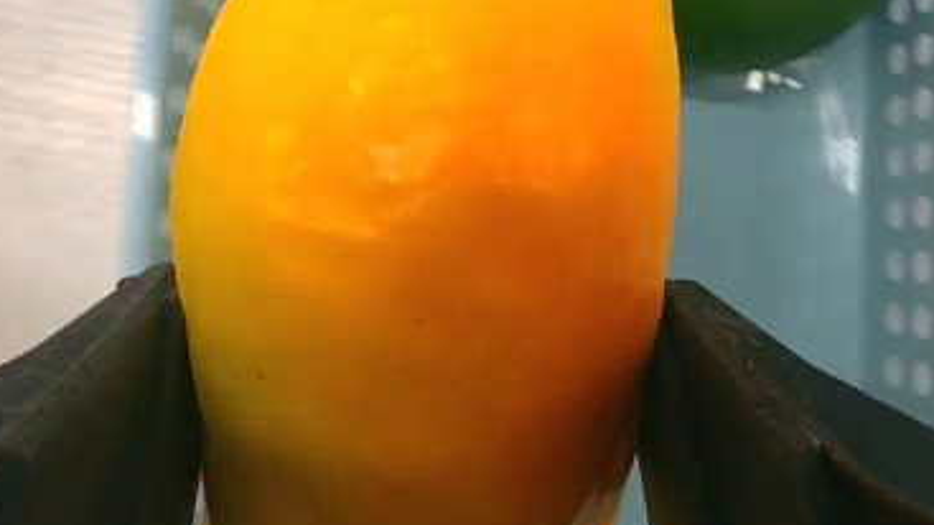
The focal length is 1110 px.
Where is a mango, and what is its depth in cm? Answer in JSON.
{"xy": [426, 207], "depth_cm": 10.3}
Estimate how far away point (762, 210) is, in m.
0.336
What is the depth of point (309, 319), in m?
0.108
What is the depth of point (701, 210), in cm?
33.5
